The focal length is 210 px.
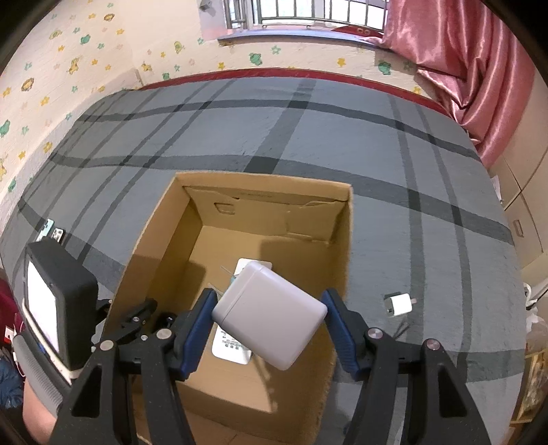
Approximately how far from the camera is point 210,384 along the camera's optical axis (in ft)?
0.687

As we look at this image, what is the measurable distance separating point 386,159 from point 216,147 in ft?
1.279

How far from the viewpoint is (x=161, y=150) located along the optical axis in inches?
18.83

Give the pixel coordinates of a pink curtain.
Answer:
(479, 62)

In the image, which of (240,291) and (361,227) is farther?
(361,227)

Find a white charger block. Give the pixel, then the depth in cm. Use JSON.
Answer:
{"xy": [270, 313], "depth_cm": 9.9}

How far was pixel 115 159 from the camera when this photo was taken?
495 mm

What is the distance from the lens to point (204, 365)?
0.223m

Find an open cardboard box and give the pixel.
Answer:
(343, 239)

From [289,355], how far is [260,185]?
18.1 centimetres

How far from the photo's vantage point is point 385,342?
6.7cm

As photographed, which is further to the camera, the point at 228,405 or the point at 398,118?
the point at 398,118

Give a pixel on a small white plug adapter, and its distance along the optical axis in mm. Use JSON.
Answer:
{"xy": [399, 304], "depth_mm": 225}

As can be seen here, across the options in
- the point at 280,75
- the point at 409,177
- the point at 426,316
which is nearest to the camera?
the point at 426,316

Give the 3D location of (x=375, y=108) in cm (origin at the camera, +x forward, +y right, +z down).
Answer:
(50.3, 32.7, -40.0)

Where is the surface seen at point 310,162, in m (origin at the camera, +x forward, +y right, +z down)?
(0.394, 0.079, -0.148)

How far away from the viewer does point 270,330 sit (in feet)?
0.314

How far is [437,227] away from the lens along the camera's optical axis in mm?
298

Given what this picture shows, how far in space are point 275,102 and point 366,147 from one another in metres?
0.312

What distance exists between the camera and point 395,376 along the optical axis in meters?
0.049

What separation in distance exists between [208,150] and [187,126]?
0.175 metres
